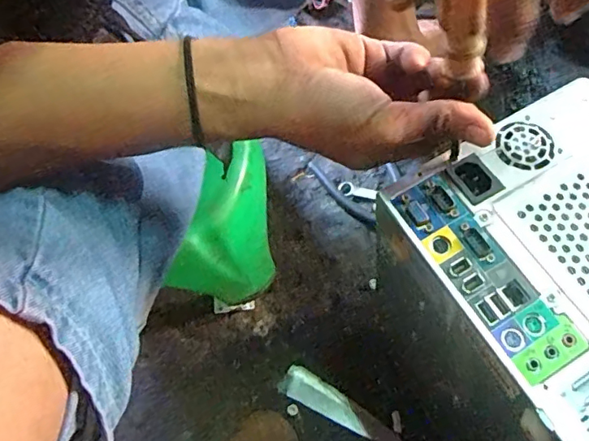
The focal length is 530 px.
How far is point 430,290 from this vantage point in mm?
581

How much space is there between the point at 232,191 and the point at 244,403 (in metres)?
0.229

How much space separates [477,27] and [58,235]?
0.742 ft

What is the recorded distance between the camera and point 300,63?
284mm

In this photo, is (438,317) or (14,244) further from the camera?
(438,317)

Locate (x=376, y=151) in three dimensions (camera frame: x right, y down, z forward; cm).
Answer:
(4.9, -4.1, 30.8)

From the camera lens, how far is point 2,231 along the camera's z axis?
0.257 metres

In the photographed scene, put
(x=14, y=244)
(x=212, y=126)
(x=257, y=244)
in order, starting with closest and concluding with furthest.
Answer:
(x=14, y=244) < (x=212, y=126) < (x=257, y=244)

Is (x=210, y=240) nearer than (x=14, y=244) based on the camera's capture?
No

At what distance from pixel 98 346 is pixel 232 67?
0.155 metres

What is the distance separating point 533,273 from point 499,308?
0.098 feet

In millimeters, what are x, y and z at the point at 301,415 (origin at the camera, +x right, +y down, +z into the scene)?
(10, 202, 553)

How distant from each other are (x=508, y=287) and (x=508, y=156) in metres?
0.091

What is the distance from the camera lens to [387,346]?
1.878 ft

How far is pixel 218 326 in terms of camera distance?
0.606 m

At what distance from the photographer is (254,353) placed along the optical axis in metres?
0.590

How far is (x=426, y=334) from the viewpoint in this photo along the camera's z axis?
0.567 metres

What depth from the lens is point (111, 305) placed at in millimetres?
278

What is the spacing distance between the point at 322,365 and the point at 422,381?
10.7cm

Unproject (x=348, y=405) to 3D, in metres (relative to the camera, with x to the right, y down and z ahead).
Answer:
(0.058, 0.193, 0.551)

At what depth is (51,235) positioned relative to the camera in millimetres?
272

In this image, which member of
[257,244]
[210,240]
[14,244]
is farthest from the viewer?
[257,244]
